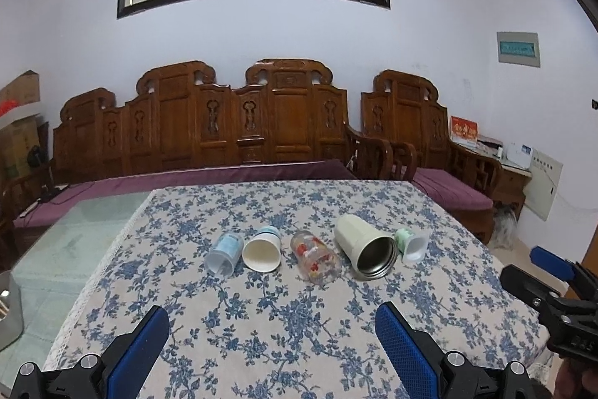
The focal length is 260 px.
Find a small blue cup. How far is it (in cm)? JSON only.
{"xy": [224, 253], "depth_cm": 44.7}
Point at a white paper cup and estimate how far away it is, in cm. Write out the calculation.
Location: (262, 250)
Endpoints: (242, 249), (281, 249)
Apparent span = 281 − 242 = 39 px
Physical span ≈ 7.1 cm
Depth = focal length × physical span ÷ apparent span = 260 × 7.1 ÷ 39 = 47.3 cm
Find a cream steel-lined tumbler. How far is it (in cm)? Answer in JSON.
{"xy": [363, 247], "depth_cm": 41.7}
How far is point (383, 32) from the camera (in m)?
1.180
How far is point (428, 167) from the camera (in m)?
1.506
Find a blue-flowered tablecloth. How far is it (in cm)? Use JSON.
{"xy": [273, 337], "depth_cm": 35.3}
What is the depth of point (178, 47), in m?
1.203
